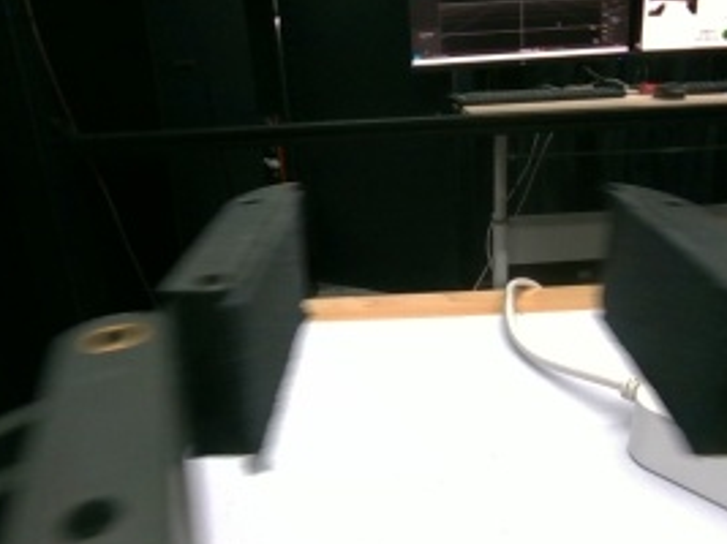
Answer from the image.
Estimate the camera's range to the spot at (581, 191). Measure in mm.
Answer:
2294 mm
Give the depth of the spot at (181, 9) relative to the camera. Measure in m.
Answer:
1.446 m
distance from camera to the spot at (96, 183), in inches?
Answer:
52.9 in
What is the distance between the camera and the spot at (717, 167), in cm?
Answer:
220.6 cm
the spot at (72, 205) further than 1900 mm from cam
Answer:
no
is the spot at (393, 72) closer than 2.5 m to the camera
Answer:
yes
